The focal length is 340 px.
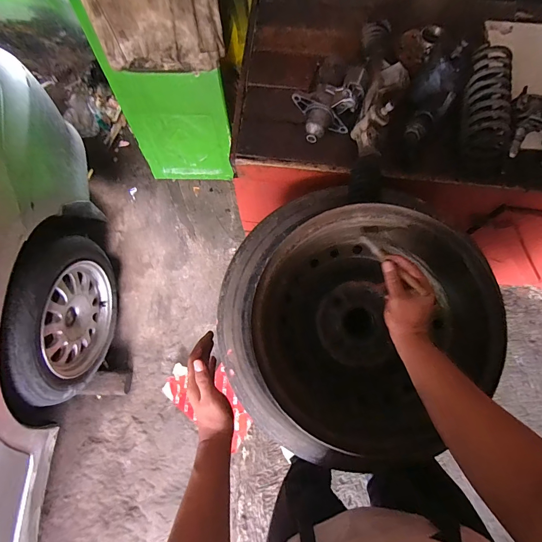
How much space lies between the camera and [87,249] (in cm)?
119.5

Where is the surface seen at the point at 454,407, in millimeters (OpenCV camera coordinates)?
(216, 160, 395)

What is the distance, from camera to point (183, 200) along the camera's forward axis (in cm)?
144.1

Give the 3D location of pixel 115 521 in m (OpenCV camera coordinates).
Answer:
(-0.575, 0.929, 1.246)

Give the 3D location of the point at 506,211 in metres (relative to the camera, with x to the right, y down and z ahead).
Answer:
(0.556, -0.140, 0.795)

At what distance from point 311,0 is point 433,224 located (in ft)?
2.223

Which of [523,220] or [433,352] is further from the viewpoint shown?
[523,220]

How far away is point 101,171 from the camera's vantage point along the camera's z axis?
5.048 feet

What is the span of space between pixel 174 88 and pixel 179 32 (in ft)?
0.537

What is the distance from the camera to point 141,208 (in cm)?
150.5

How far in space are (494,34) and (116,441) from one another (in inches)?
69.46

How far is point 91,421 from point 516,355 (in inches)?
65.65

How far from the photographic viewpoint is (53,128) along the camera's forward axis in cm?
105.5

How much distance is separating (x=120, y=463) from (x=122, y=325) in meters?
0.526

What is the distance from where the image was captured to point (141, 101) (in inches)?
42.49

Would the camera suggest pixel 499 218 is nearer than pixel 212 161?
Yes

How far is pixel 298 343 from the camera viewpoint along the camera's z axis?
62.4 cm

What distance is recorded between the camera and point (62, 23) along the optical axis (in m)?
1.328

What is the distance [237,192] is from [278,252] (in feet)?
1.324

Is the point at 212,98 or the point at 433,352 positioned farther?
the point at 212,98

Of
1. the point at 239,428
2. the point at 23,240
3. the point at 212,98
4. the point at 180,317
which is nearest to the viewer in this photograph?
the point at 23,240

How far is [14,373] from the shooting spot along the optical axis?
91.8 cm

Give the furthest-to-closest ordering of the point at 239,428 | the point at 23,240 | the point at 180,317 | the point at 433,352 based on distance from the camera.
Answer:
the point at 180,317, the point at 239,428, the point at 23,240, the point at 433,352
